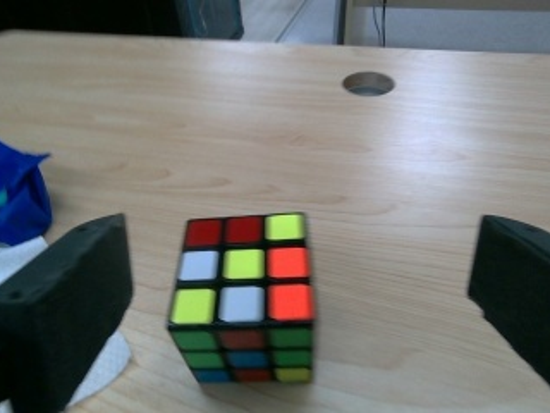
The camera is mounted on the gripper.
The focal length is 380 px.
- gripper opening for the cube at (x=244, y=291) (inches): 2.1
